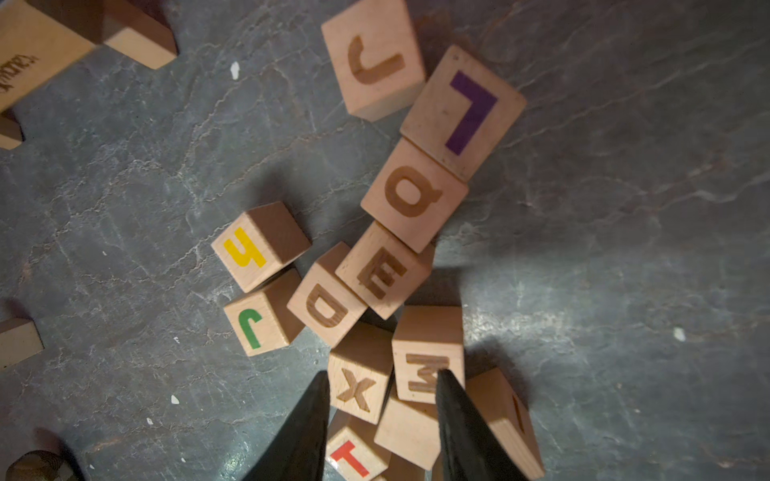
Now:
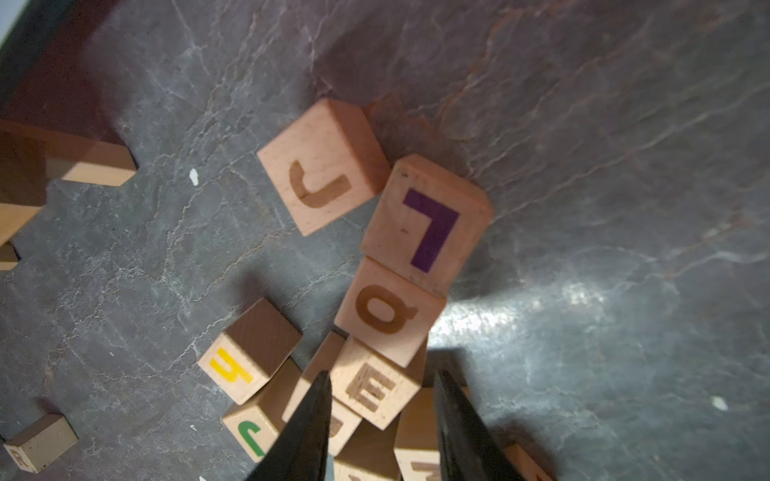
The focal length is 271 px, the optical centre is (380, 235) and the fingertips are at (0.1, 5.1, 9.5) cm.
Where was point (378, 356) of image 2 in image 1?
[396, 240]
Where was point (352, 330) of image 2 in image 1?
[376, 212]
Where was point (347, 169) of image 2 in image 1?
[404, 48]
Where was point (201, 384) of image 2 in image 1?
[196, 292]
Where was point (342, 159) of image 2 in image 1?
[402, 38]
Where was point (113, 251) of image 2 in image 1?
[132, 140]
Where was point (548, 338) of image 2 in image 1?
[543, 262]
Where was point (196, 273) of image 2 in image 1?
[216, 172]
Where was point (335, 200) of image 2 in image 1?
[387, 77]
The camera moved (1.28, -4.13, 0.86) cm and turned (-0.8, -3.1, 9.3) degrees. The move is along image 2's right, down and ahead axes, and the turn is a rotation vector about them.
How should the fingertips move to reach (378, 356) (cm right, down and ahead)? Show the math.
In image 1: (396, 240)
Lens distortion: small
Without the rotation = (396, 240) rotated by (0.8, 3.1, -9.3) degrees = (411, 232)
Shift in y = 232 - 356 = -124 px
Pixels from centre = 232 - 235 = -3 px
Depth = (focal length · move down - pixels from centre · move ahead) / shift = (271 · (-4.13) - (-3) · 0.86) / (-124) = (-1119.23 - (-2.58)) / (-124) = -1116.65 / (-124) = 9.0 cm
Right of the camera ≈ -0.1 cm
Down from the camera ≈ 3.8 cm
Offset = (right, down, depth) - fingertips = (-0.1, 3.8, 9.0) - (0.1, 5.1, 9.5) = (-0.2, -1.3, -0.5) cm
If I closed now, would that point be between the fingertips? maybe
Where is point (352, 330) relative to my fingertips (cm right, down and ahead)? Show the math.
In image 1: (376, 212)
Lens distortion: small
Without the rotation = (376, 212) rotated by (0.8, 3.1, -9.3) degrees = (387, 208)
Shift in y = 208 - 330 = -122 px
Pixels from centre = 208 - 235 = -27 px
Depth = (focal length · move down - pixels from centre · move ahead) / shift = (271 · (-4.13) - (-27) · 0.86) / (-122) = (-1119.23 - (-23.22)) / (-122) = -1096.01 / (-122) = 9.0 cm
Right of the camera ≈ -0.9 cm
Down from the camera ≈ 3.0 cm
Offset = (right, down, depth) - fingertips = (-0.9, 3.0, 9.0) - (0.1, 5.1, 9.5) = (-1.0, -2.1, -0.5) cm
If I closed now, would that point be between the fingertips? no
